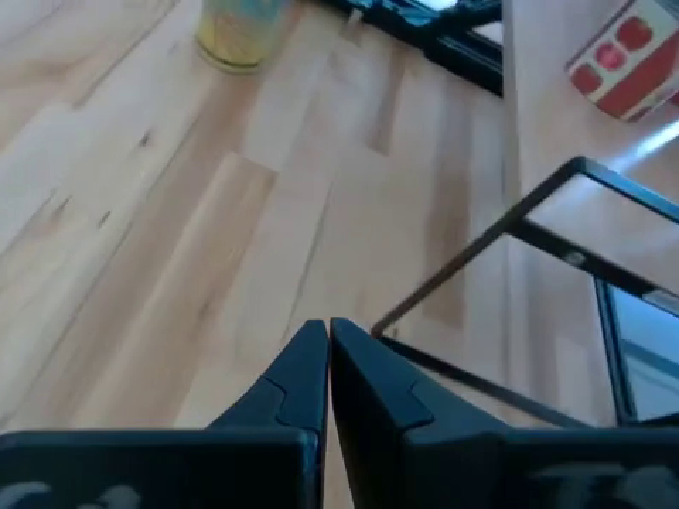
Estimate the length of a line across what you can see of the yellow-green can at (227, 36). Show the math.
True size ≈ 7.1 cm
Opposite edges: (197, 36), (276, 36)
Apparent size = 276 - 197 = 79 px
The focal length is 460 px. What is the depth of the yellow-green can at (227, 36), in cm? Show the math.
Depth = focal length · true size / apparent size = 460 · 7.1 / 79 = 41.3 cm
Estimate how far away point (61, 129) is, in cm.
32.3
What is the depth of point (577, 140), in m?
0.260
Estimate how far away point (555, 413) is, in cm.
34.0
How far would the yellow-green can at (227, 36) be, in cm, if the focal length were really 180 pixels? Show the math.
Depth = focal length · true size / apparent size = 180 · 7.1 / 79 = 16.2 cm
